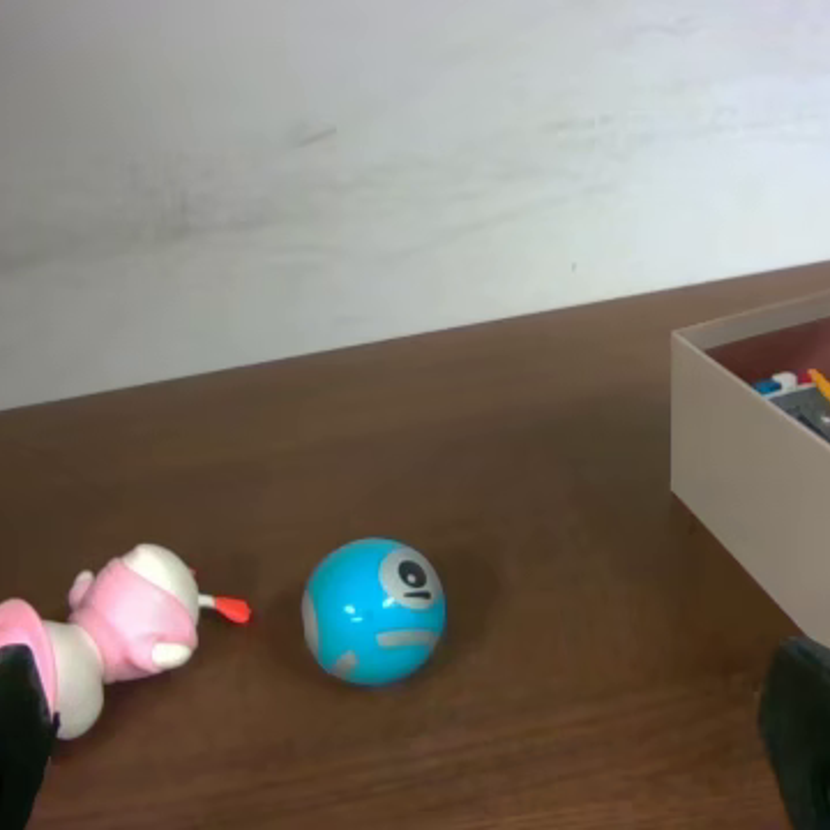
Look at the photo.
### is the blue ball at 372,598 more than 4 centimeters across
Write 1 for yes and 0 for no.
1

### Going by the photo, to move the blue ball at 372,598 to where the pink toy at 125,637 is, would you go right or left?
Left

